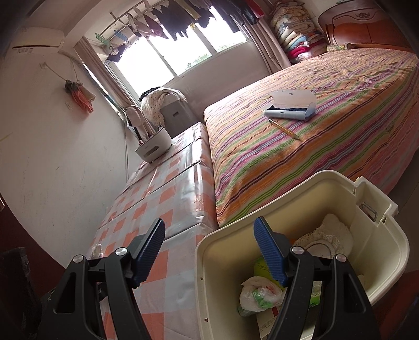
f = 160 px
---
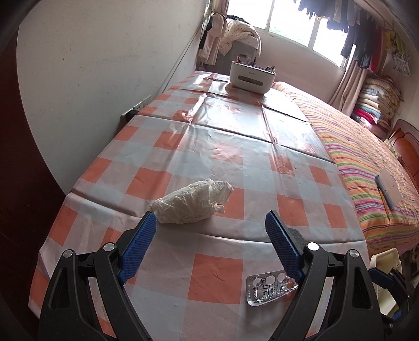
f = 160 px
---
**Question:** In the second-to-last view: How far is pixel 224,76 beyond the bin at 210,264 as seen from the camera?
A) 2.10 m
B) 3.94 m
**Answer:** A)

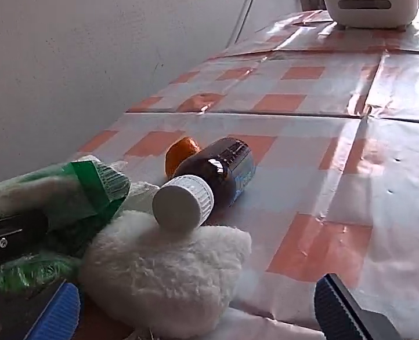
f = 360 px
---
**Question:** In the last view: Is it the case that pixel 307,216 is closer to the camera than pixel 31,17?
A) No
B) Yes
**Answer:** B)

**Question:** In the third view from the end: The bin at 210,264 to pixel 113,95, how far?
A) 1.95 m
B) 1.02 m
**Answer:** A)

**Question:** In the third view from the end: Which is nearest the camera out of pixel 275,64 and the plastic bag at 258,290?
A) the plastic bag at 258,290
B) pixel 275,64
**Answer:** A)

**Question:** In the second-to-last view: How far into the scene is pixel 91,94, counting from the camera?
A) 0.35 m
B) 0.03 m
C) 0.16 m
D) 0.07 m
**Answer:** A)

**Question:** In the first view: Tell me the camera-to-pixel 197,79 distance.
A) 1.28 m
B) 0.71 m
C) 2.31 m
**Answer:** C)

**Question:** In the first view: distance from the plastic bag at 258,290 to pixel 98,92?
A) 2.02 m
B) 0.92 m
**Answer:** A)

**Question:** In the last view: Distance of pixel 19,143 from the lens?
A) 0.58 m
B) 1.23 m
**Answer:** A)

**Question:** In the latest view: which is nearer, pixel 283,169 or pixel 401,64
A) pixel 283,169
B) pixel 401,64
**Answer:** A)

